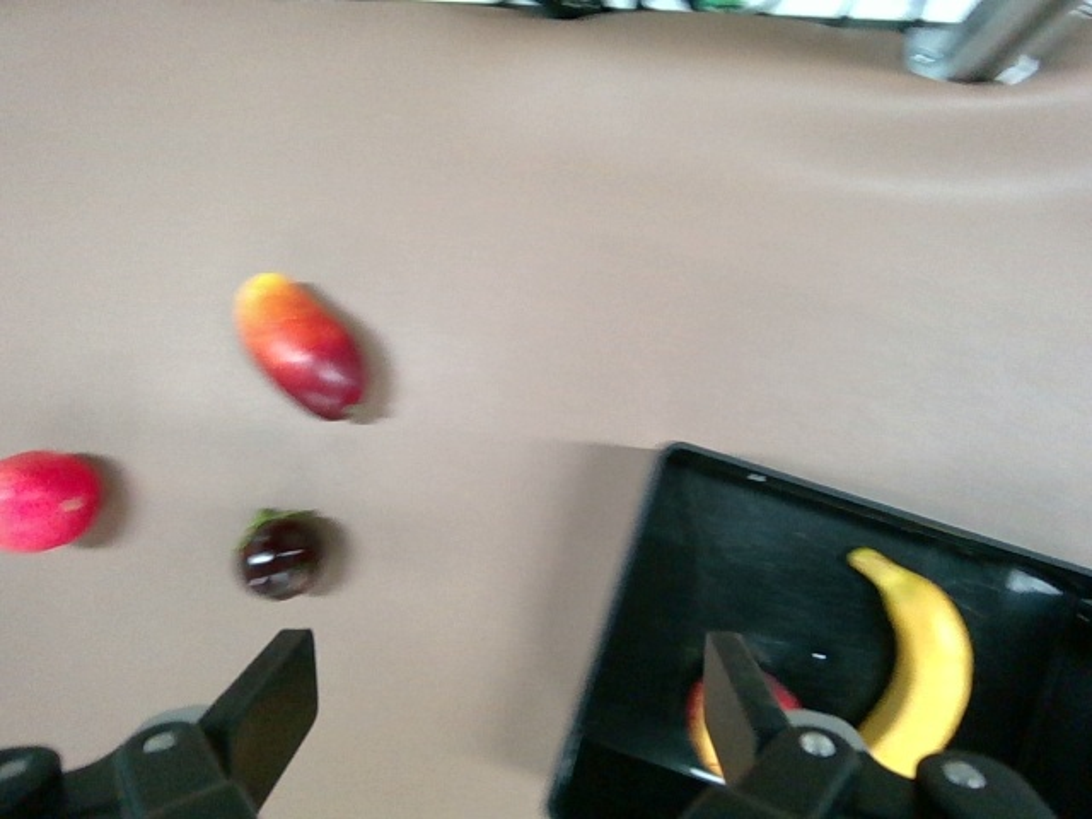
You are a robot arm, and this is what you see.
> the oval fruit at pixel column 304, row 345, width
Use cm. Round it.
6 centimeters
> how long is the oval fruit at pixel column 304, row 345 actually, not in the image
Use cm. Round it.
12 centimeters
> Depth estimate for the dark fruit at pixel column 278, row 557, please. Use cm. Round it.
46 centimeters
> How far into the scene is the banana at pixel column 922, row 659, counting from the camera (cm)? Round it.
43 centimeters
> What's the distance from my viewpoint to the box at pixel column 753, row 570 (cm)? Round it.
47 centimeters
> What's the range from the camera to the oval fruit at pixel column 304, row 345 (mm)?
453 millimeters
